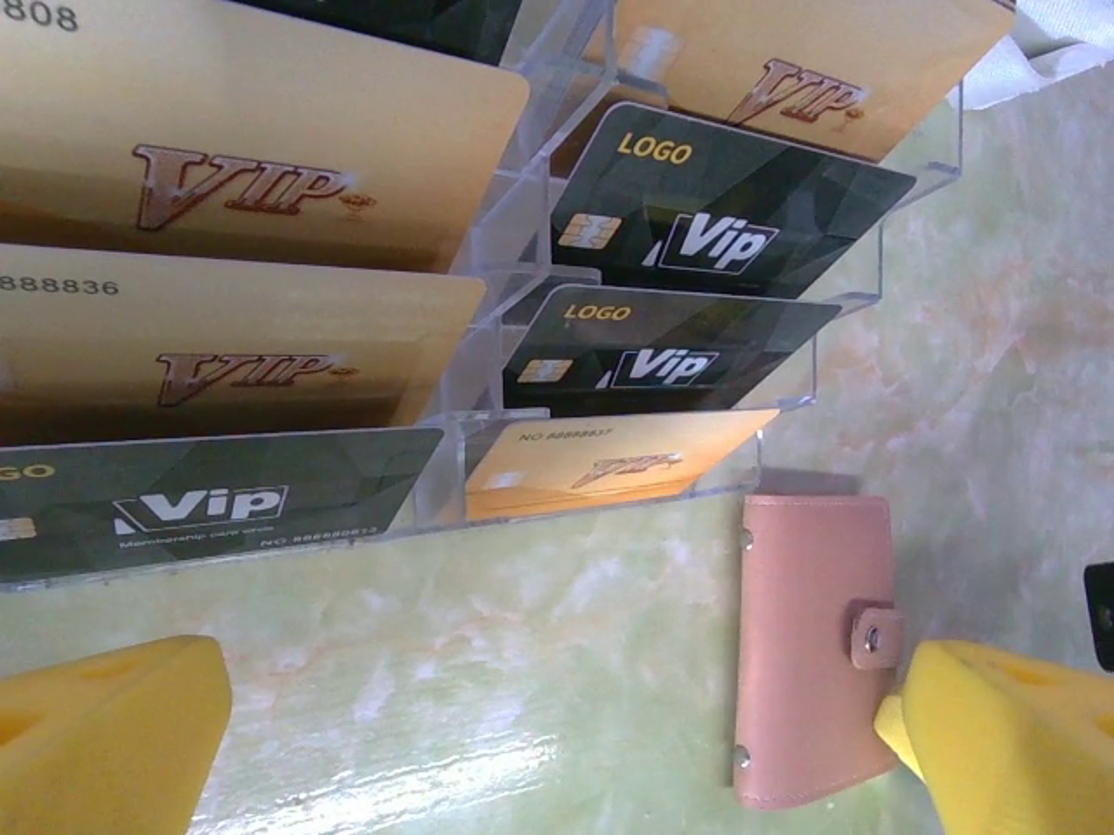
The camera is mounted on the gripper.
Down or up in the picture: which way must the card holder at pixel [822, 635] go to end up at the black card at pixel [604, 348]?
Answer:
up
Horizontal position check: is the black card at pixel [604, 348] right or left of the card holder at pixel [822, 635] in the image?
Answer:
left
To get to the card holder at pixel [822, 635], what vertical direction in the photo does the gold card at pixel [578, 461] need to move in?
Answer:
down
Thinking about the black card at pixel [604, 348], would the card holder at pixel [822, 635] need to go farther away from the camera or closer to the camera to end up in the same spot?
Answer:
closer
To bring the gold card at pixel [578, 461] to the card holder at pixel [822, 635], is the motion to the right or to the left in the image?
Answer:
right
